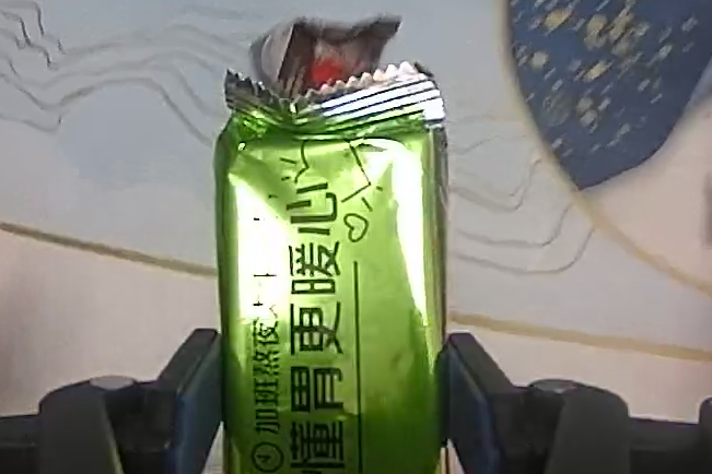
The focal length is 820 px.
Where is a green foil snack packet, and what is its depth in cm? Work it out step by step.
Pixel: (330, 178)
Endpoints: (221, 322), (443, 320)
Apparent size = sqrt((443 - 221)^2 + (322 - 320)^2) = 222 px
Physical size ≈ 3.9 cm
Distance = focal length * physical size / apparent size = 820 * 3.9 / 222 = 14.4 cm
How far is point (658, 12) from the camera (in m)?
0.311
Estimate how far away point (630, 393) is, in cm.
25.9
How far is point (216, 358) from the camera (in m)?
0.137
